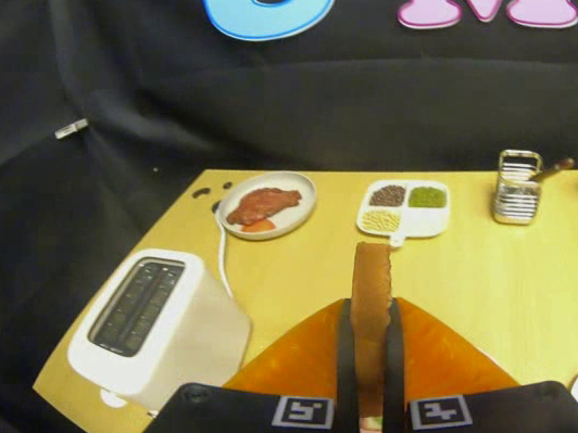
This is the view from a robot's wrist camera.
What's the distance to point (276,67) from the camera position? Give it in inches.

26.0 inches

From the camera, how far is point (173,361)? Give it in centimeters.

29.3 centimeters

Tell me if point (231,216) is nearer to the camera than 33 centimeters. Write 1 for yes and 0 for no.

0

